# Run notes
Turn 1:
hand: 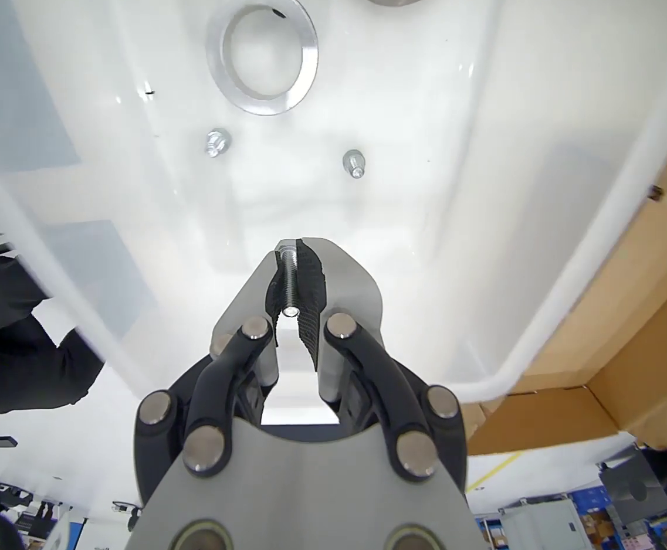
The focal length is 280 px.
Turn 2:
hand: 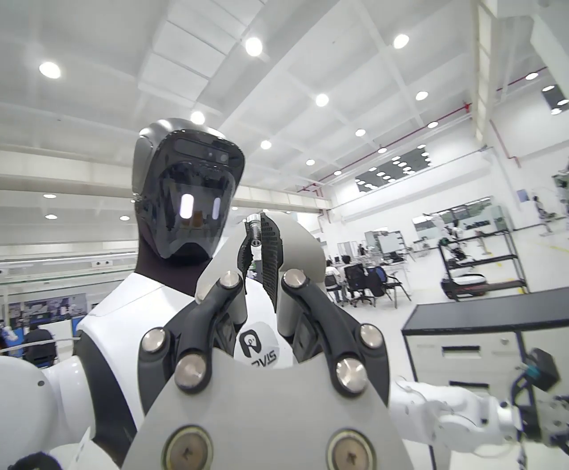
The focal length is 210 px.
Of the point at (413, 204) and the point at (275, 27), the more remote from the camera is the point at (413, 204).
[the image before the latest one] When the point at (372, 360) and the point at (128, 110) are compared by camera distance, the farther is the point at (128, 110).
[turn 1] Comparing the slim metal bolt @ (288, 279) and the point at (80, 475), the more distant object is the point at (80, 475).
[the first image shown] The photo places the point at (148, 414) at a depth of 6.6cm.
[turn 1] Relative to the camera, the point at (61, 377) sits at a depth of 73.1cm.
